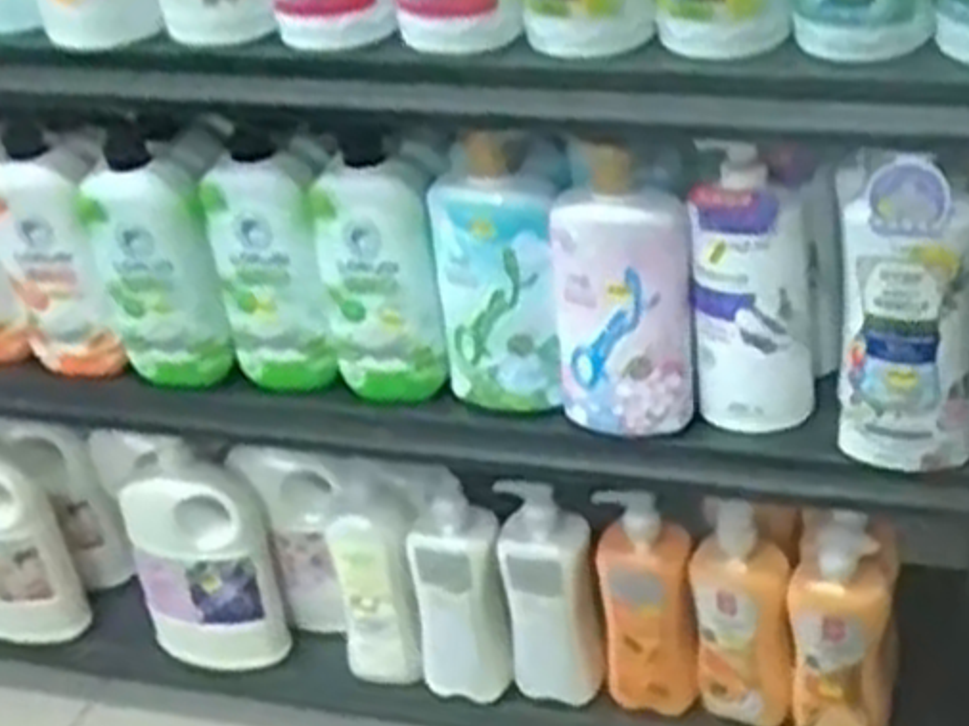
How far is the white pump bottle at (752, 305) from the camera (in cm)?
125.0
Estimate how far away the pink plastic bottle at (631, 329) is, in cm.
126.4
